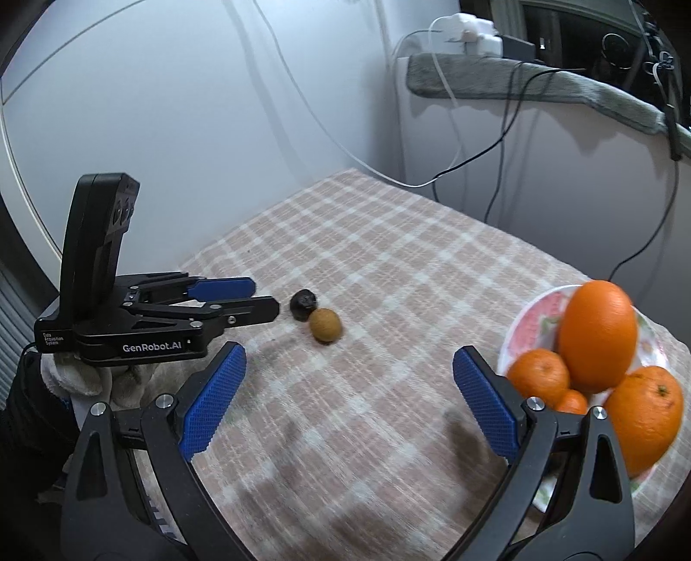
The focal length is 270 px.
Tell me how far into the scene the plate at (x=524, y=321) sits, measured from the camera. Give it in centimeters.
~15.3 cm

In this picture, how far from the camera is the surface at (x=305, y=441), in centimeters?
~15.1 cm

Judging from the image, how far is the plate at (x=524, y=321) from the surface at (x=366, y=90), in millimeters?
~448 mm

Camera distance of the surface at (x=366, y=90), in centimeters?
~39.9 cm

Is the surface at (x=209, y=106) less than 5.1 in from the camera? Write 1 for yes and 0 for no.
0

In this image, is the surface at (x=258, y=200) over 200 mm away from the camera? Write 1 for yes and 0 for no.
1

